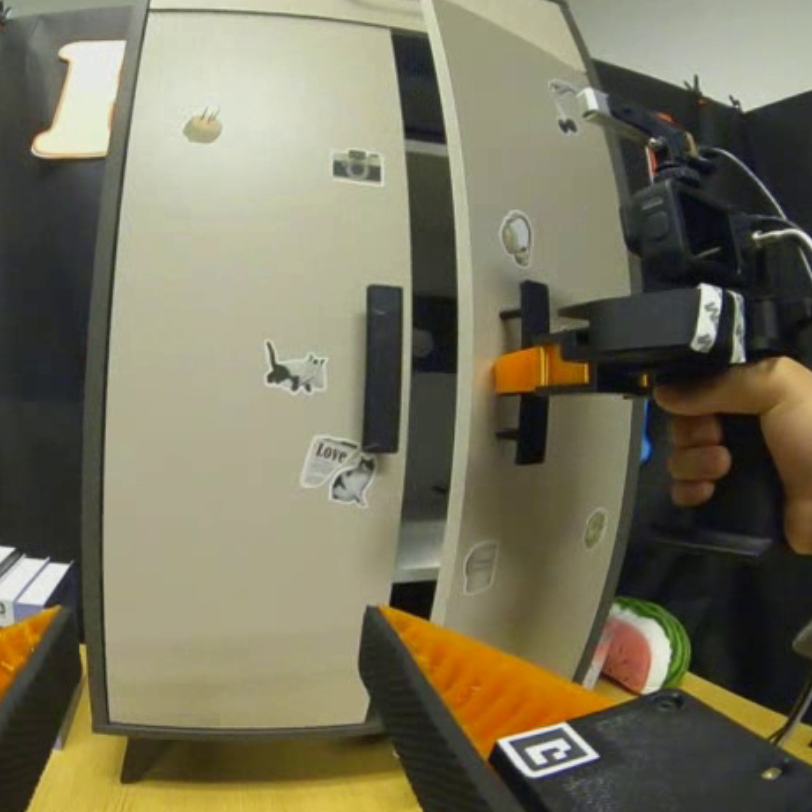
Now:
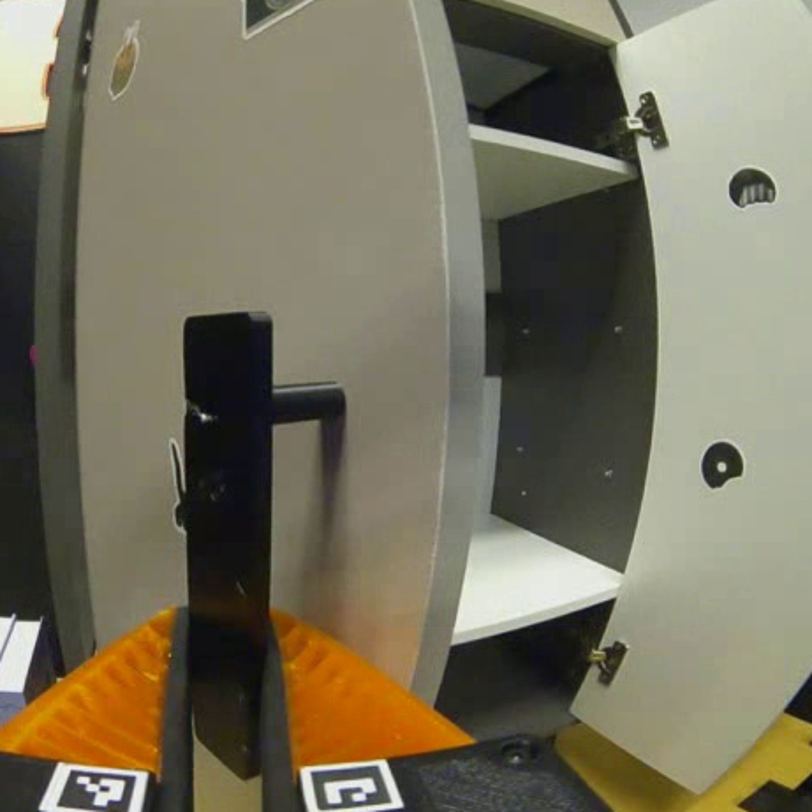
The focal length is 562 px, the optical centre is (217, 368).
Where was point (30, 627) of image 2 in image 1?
[60, 567]
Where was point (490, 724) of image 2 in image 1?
hidden
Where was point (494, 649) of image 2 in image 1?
hidden
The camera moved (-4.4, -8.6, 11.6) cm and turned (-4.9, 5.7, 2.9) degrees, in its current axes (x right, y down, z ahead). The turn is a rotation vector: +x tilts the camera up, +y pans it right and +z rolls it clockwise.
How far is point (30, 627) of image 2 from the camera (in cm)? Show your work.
Match in image 1: (60, 567)
Lens distortion: too large to triangulate
Depth by eye: about 53.5 cm
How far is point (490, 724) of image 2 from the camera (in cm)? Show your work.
Match in image 1: hidden, so can't triangulate
Depth by eye: about 44.7 cm
